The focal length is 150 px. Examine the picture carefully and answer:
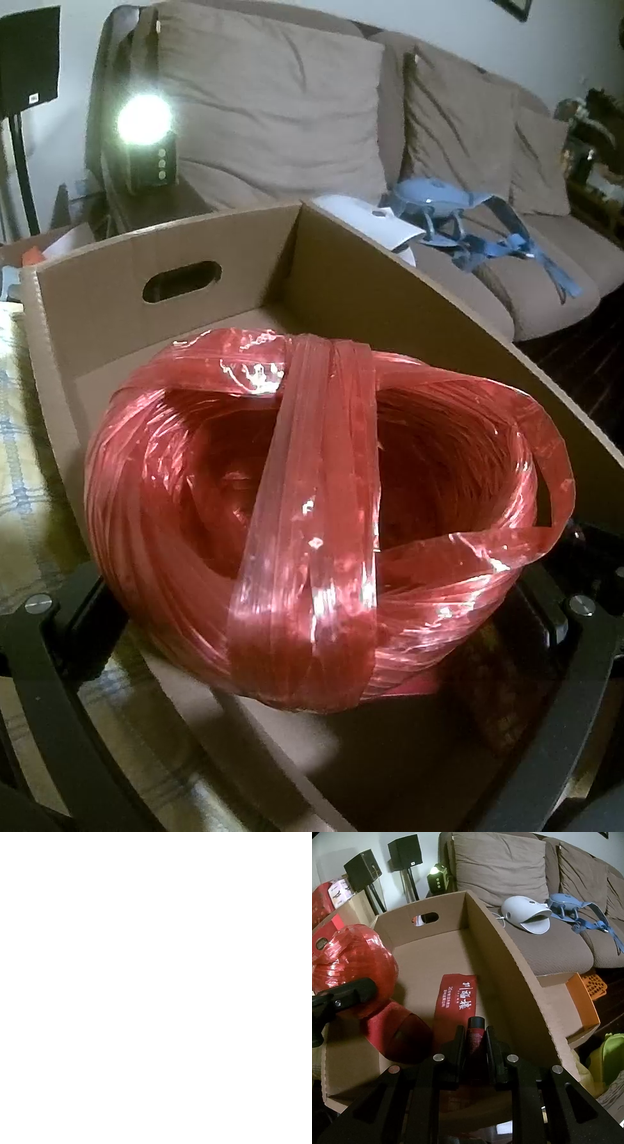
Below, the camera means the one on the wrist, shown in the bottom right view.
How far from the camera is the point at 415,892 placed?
0.807 meters

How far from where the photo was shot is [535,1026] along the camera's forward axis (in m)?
0.119

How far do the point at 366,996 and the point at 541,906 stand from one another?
1.965 feet

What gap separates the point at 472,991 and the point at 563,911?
74.9 cm

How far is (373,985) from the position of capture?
4.32 inches

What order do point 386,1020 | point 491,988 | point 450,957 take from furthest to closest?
point 450,957
point 491,988
point 386,1020

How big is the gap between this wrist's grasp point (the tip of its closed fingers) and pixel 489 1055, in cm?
4.2

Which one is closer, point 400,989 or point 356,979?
point 356,979

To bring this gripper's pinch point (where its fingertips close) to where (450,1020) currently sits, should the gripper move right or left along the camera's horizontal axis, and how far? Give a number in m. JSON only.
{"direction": "left", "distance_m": 0.032}

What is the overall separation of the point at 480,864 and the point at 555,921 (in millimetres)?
474

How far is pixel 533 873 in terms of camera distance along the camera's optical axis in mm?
584

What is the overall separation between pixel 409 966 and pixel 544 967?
16.93 inches

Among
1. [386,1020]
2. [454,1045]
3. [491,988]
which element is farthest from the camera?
[491,988]

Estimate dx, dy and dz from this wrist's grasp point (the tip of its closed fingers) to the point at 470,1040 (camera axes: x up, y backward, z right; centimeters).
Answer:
(-0.1, 2.0, -0.5)

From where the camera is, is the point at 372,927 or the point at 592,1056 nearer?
the point at 372,927

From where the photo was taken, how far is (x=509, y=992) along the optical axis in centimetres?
17.7

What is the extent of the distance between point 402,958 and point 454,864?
0.686m

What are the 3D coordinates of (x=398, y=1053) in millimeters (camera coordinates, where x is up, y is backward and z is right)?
(-71, -140, -78)

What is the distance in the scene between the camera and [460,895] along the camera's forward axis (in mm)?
302

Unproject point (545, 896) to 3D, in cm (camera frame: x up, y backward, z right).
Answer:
(53.6, -64.9, 44.0)

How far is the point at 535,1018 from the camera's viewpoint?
11.7 centimetres

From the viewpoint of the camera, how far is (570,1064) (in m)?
0.077

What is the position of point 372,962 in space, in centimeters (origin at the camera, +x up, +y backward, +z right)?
(2.2, -10.9, -8.3)

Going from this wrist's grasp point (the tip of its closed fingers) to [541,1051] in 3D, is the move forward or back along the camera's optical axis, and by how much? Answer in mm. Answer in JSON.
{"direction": "back", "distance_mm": 18}

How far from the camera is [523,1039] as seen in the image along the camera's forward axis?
148 millimetres

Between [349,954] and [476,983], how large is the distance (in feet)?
0.637
